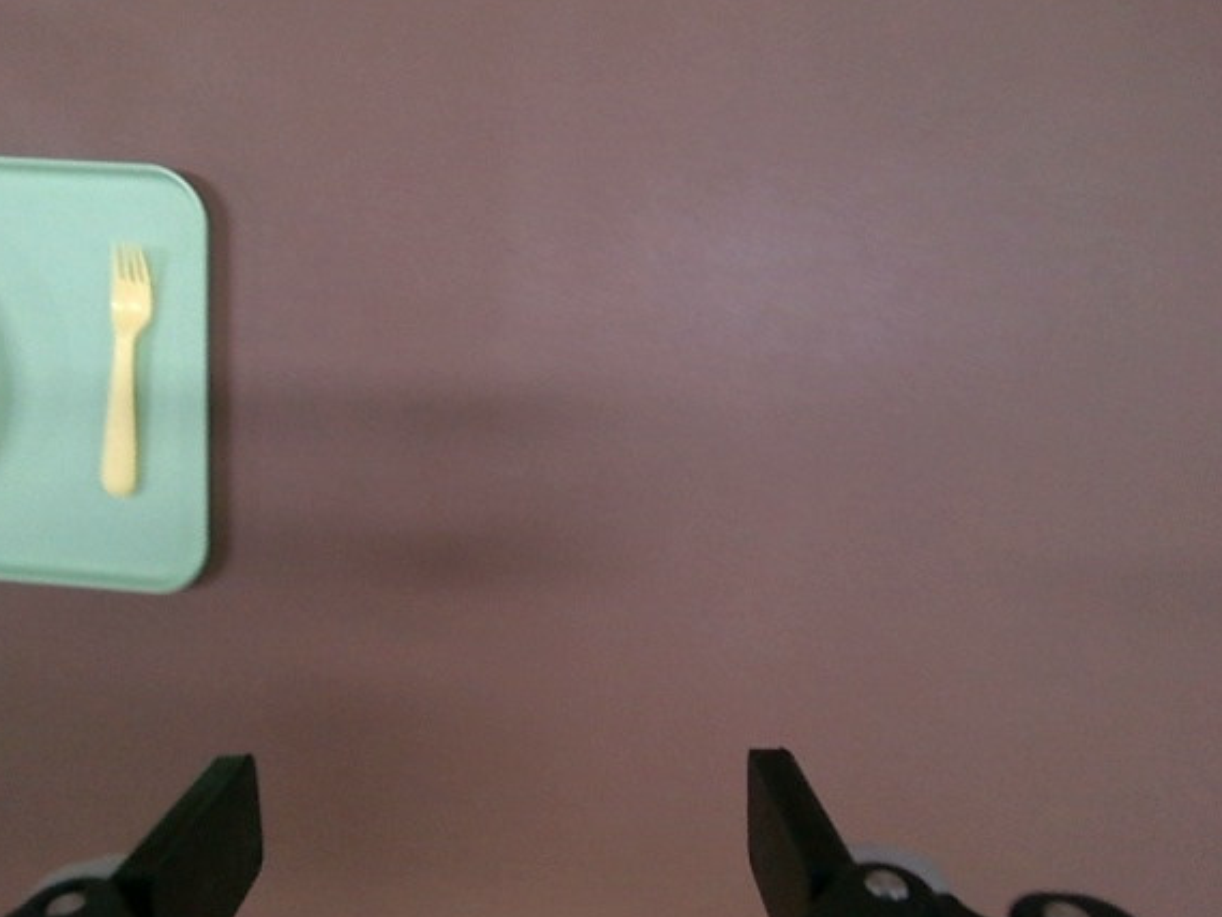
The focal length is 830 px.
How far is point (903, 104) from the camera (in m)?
0.462
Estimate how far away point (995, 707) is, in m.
0.515
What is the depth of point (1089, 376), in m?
0.479
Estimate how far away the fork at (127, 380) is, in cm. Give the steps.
Real size ≈ 15.8 cm
Opposite edges: (122, 497), (134, 246)
Apparent size = √((134 − 122)² + (497 − 246)²) = 251 px
Distance from the camera = focal length × real size ÷ apparent size = 830 × 15.8 ÷ 251 = 52.2 cm
